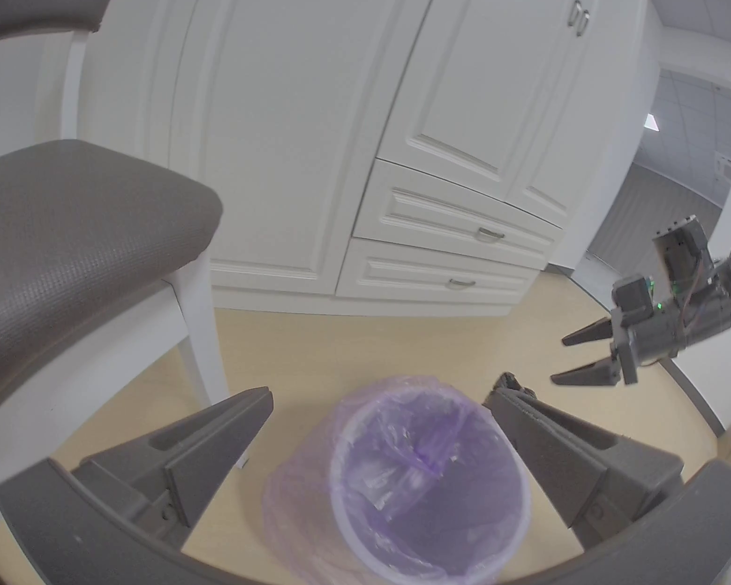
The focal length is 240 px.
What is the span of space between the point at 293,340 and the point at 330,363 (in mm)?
113

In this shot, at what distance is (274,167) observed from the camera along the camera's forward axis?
1.355ft

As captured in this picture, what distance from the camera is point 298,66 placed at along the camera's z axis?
1.001ft

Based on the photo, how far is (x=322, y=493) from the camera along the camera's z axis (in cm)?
18.7

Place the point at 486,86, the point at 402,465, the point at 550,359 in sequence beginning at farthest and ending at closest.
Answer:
1. the point at 550,359
2. the point at 486,86
3. the point at 402,465

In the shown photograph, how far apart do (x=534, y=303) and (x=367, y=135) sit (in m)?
1.297

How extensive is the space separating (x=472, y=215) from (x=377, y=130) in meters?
0.335

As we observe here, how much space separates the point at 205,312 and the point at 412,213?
0.493 m

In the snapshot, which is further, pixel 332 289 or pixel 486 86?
pixel 332 289

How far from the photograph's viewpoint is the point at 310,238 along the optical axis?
53.2 centimetres

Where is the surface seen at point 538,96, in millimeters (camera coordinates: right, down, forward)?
(432, -484, 402)

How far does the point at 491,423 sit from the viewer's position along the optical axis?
0.899 feet

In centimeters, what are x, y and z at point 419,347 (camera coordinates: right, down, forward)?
(16.0, 16.5, 70.3)

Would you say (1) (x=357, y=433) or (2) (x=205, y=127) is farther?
(2) (x=205, y=127)

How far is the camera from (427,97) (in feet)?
1.251

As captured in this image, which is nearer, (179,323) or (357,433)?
(179,323)

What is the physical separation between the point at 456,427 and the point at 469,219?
0.502m

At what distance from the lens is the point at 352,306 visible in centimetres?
71.4

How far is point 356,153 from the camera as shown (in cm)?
43.2

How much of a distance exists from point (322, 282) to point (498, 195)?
52.7 cm

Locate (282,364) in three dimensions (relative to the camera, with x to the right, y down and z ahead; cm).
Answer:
(-19.3, 16.7, 54.1)

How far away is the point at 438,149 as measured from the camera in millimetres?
461

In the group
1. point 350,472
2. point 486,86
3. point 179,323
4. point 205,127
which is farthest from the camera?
point 486,86
